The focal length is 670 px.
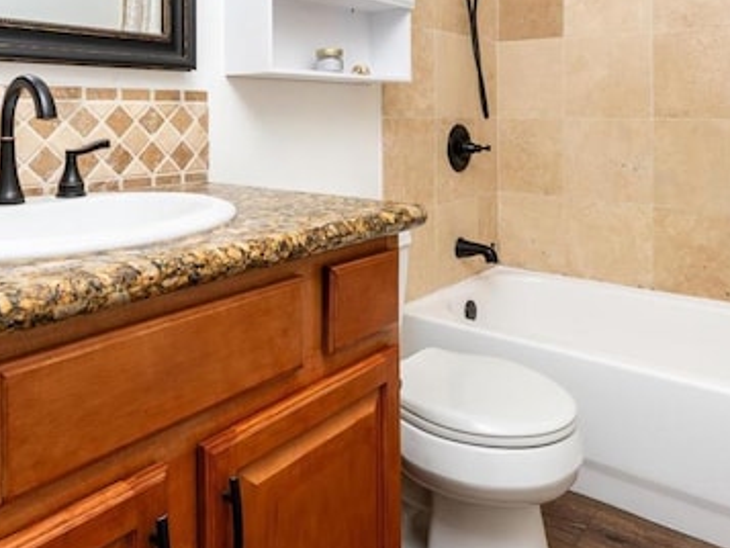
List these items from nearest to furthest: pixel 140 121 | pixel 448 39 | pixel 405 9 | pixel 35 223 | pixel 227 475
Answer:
pixel 227 475 < pixel 35 223 < pixel 140 121 < pixel 405 9 < pixel 448 39

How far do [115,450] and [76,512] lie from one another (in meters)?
0.06

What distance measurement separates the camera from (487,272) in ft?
8.37

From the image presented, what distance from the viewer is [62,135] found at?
1.16 metres

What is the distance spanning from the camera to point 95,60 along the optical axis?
1184 mm

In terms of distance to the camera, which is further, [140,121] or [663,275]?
[663,275]

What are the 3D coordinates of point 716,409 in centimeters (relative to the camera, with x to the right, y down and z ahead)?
(82, 31, 165)

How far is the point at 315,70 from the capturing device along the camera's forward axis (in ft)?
5.32

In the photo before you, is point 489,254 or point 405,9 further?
point 489,254

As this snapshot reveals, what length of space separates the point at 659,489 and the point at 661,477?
0.05 meters

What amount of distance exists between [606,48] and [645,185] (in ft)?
1.60

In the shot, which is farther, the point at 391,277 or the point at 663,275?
the point at 663,275

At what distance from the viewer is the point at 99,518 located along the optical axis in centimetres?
67

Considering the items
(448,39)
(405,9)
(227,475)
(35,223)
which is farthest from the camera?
(448,39)

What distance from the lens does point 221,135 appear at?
1.48 meters

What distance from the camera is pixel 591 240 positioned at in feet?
7.99

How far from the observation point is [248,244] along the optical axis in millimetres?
777

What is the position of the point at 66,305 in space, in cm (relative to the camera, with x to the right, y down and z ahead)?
(-27, 3, 59)

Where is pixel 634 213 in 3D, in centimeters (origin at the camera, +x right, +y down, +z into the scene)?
(92, -21, 233)

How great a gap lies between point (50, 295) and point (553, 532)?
61.5 inches

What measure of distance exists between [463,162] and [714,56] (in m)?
0.84

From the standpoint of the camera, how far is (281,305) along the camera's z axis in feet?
2.84

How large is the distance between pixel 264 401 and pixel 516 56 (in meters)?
2.00
